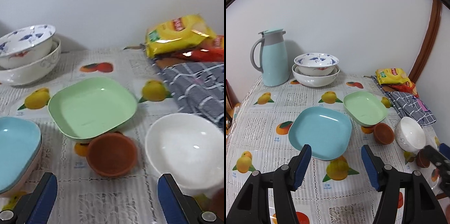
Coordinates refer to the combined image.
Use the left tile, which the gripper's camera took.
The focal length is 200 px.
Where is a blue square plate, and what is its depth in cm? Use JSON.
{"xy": [4, 154], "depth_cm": 30.2}
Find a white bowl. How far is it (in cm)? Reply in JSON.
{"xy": [187, 149], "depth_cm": 28.6}
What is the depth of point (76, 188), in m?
0.270
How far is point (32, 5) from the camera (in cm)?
45.5
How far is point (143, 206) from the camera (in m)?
0.248
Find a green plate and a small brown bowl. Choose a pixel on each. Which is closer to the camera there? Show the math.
Green plate: pixel (92, 107), depth ≈ 38.1 cm
Small brown bowl: pixel (111, 153), depth ≈ 28.9 cm
Depths: 28.9 < 38.1
Closer to the camera: small brown bowl
